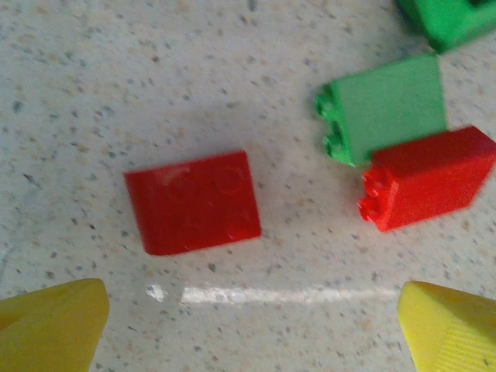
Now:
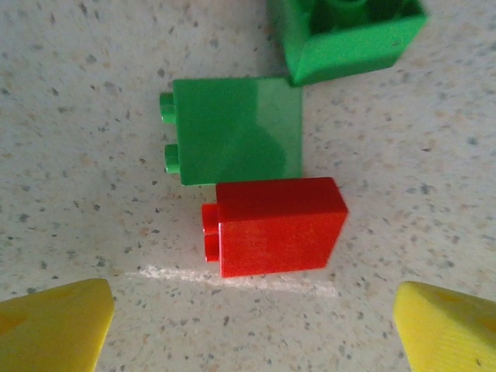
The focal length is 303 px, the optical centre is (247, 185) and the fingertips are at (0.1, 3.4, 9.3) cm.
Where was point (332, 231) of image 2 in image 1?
[486, 172]
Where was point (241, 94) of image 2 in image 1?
[388, 75]
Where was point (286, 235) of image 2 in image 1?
[444, 183]
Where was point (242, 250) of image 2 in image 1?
[406, 203]
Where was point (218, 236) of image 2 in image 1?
[390, 194]
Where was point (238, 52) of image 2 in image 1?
[367, 33]
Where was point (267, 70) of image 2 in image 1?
[394, 44]
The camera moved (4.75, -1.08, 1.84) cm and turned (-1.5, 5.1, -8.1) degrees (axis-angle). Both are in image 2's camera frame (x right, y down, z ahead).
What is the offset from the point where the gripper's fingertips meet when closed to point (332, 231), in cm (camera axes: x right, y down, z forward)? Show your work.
In image 1: (486, 172)
Lens distortion: small
Corrected for the turn = (486, 172) rotated by (1.5, -5.1, 8.1) degrees = (445, 195)
Parallax in x = 445 − 332 = 113 px
Pixels from centre = 445 − 247 = 198 px
Depth = (focal length × move right − pixels from centre × move ahead) ÷ parallax = (303 × 4.75 − 198 × 1.84) ÷ 113 = (1439.25 − 364.32) ÷ 113 = 1074.93 ÷ 113 = 9.5 cm
Right of the camera = (x − centre x) × depth ÷ focal length = (332 − 247) × 9.5 ÷ 303 = 2.7 cm
Down from the camera = (y − centre y) × depth ÷ focal length = (231 − 185) × 9.5 ÷ 303 = 1.4 cm
From the fingertips = (right, down, depth) − fingertips = (2.7, 1.4, 9.5) − (0.1, 3.4, 9.3) = (2.6, -2.0, 0.2) cm
Is that point where the fingertips would close? maybe
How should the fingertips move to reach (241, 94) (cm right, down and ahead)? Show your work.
In image 1: (388, 75)
Lens distortion: small
Corrected for the turn = (388, 75) rotated by (1.5, -5.1, 8.1) degrees = (372, 89)
Parallax in x = 372 − 241 = 131 px
Pixels from centre = 372 − 247 = 125 px
Depth = (focal length × move right − pixels from centre × move ahead) ÷ parallax = (303 × 4.75 − 125 × 1.84) ÷ 131 = (1439.25 − 230) ÷ 131 = 1209.25 ÷ 131 = 9.2 cm
Right of the camera = (x − centre x) × depth ÷ focal length = (241 − 247) × 9.2 ÷ 303 = -0.2 cm
Down from the camera = (y − centre y) × depth ÷ focal length = (94 − 185) × 9.2 ÷ 303 = -2.8 cm
From the fingertips = (right, down, depth) − fingertips = (-0.2, -2.8, 9.2) − (0.1, 3.4, 9.3) = (-0.3, -6.2, -0.1) cm
Is that point where the fingertips would close? no
